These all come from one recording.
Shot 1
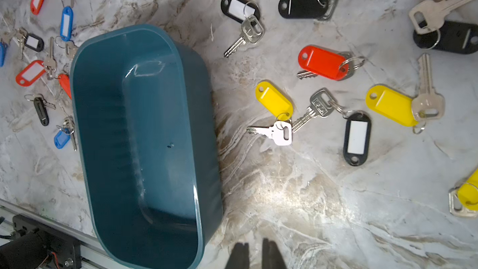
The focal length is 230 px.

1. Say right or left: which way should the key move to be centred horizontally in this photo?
left
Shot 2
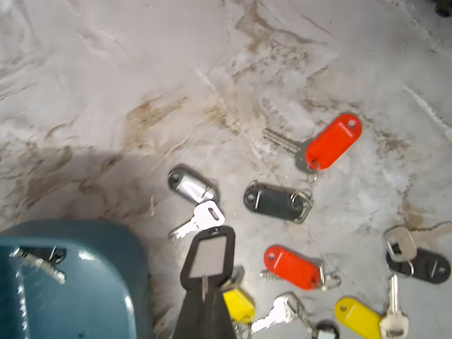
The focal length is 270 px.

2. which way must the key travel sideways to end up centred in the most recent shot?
left
